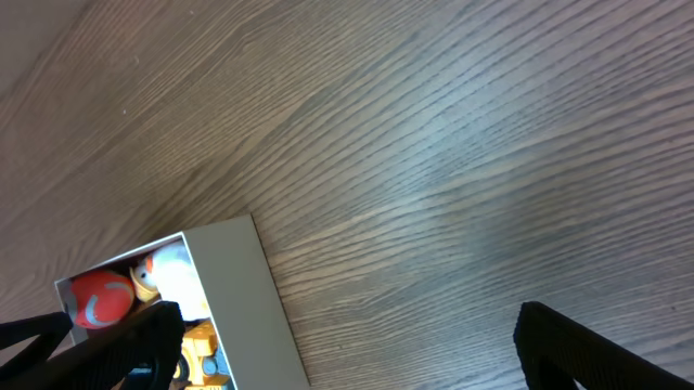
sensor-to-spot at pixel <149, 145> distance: 41.2cm.
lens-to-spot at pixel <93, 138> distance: 44.8cm.
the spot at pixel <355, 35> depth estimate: 30.7cm.
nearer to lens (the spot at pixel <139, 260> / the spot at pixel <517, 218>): The spot at pixel <517, 218>.
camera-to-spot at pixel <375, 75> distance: 30.3cm.
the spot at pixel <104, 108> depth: 43.5cm.
